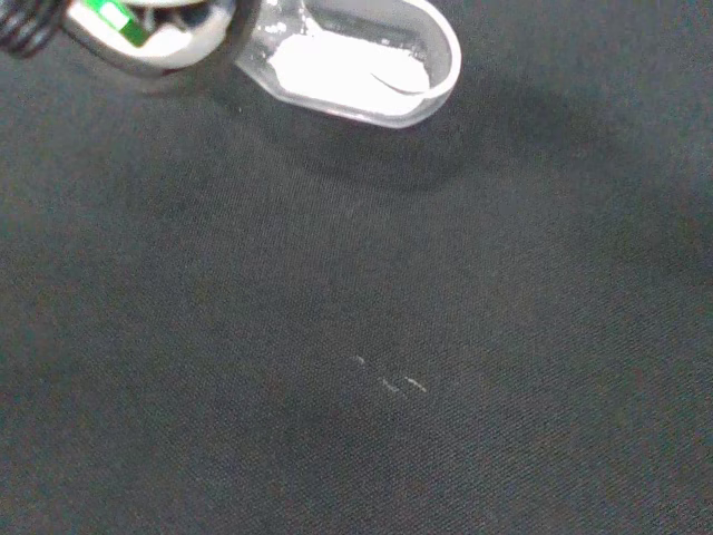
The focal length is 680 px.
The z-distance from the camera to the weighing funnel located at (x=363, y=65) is 190 mm.
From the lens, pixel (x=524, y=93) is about 201 mm away.
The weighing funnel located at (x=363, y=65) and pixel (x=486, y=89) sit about 38 mm from each other.
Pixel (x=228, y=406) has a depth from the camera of 160 mm.
